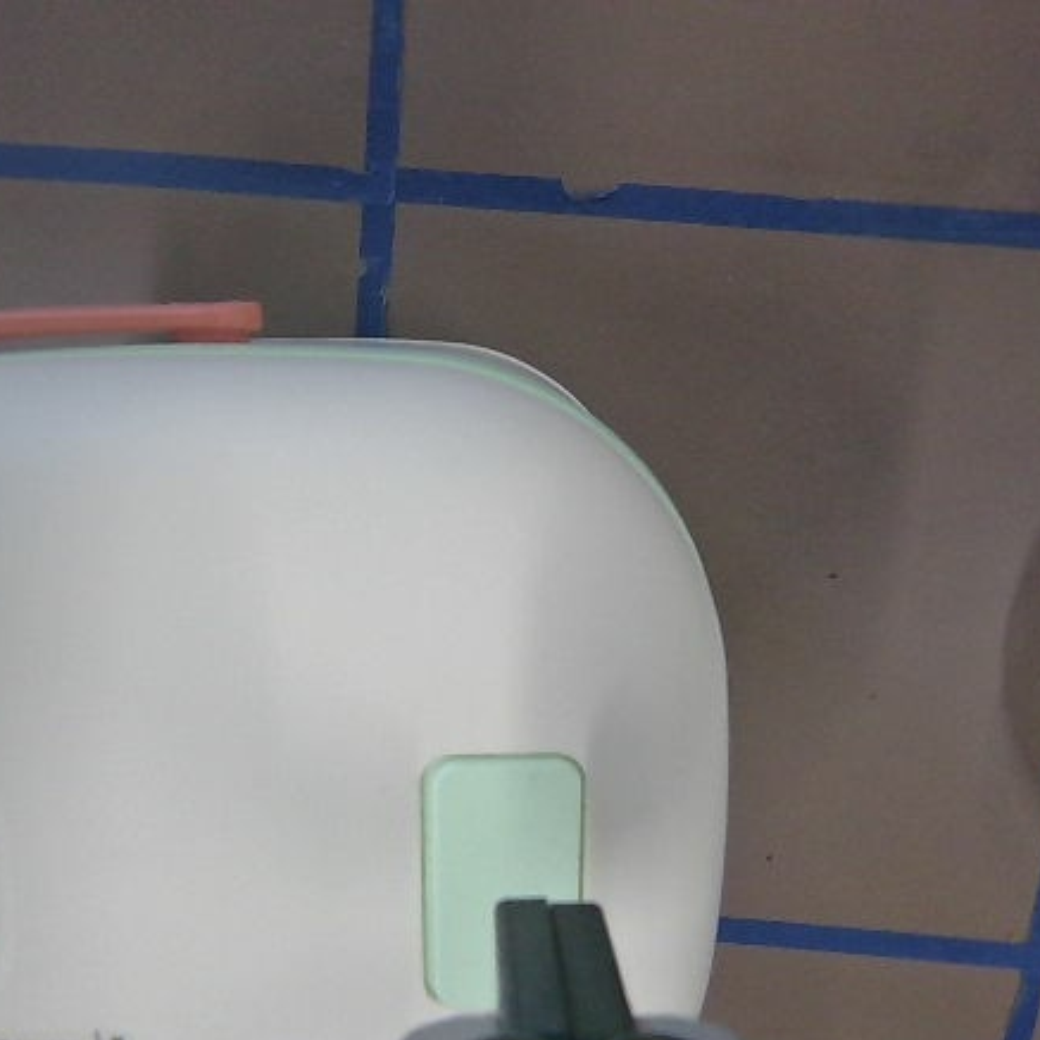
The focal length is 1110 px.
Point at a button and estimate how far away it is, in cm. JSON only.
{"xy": [500, 810], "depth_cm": 17.7}
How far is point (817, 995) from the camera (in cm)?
39.3
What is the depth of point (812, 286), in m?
0.335
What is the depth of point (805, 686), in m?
0.366
